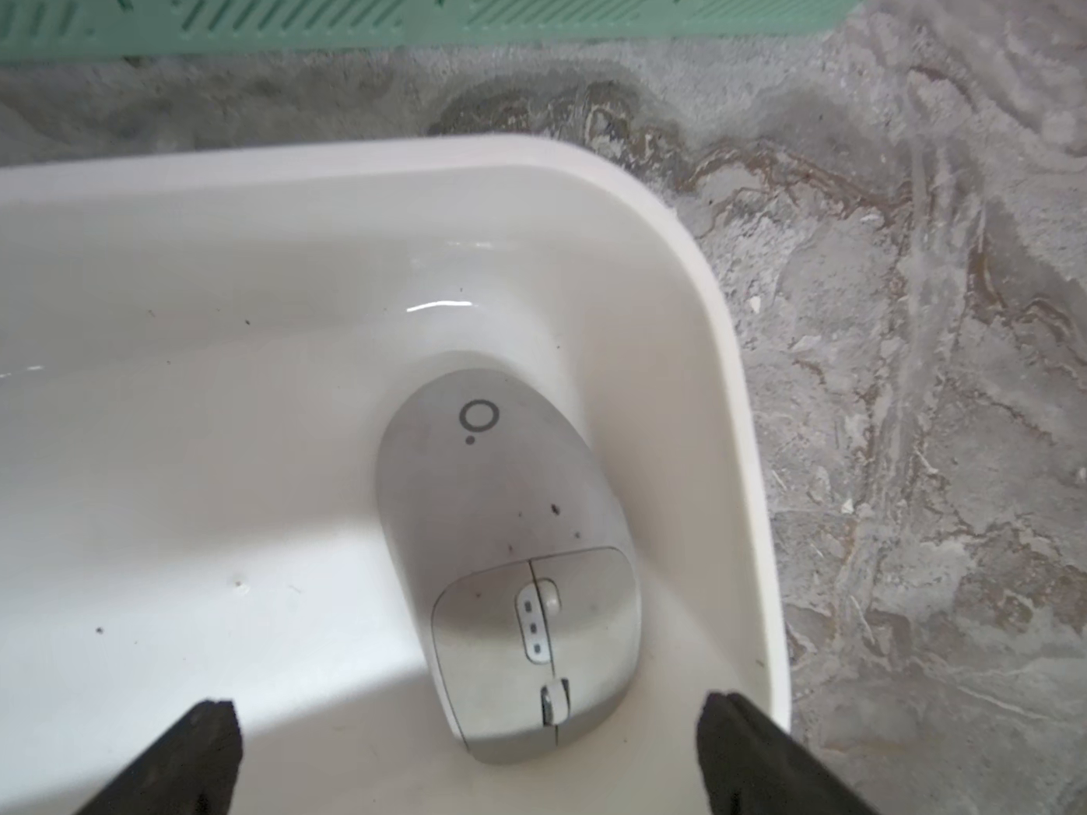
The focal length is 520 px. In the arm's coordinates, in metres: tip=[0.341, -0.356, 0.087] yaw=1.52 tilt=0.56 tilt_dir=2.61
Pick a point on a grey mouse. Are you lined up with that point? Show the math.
Grey mouse: pixel (511, 556)
Spot straight below the gripper: (433, 647)
Gap right in the image ≈ 0.019 m
Gap up in the image ≈ 0.020 m
Image right, in the arm's axes = (cos(yaw), sin(yaw)) = (cos(1.52), sin(1.52)) = (0.051, 0.999)
Image up, in the arm's axes = (-sin(yaw), cos(yaw)) = (-0.999, 0.051)
Move = gap right · image right + gap up · image up = 0.019 · (0.051, 0.999) + 0.020 · (-0.999, 0.051) = (-0.019, 0.020) m
Goal = tip + move = (0.341, -0.356) + (-0.019, 0.020) = (0.322, -0.336) m
Length of the move = √((-0.019)² + 0.020²) = 0.028 m
Lined up (within 0.02 m)? 0.028 ≥ 0.02, so no
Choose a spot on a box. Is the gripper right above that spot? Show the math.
Box: pixel (729, 362)
Spot straight below the gripper: (433, 647)
Gap right in the image ≈ 0.056 m
Gap up in the image ≈ 0.062 m
Image right, in the arm's axes = (cos(yaw), sin(yaw)) = (cos(1.52), sin(1.52)) = (0.051, 0.999)
Image up, in the arm's axes = (-sin(yaw), cos(yaw)) = (-0.999, 0.051)
Move = gap right · image right + gap up · image up = 0.056 · (0.051, 0.999) + 0.062 · (-0.999, 0.051) = (-0.059, 0.059) m
Goal = tip + move = (0.341, -0.356) + (-0.059, 0.059) = (0.282, -0.297) m
Length of the move = √((-0.059)² + 0.059²) = 0.083 m
Lined up (within 0.02 m)? 0.083 ≥ 0.02, so no
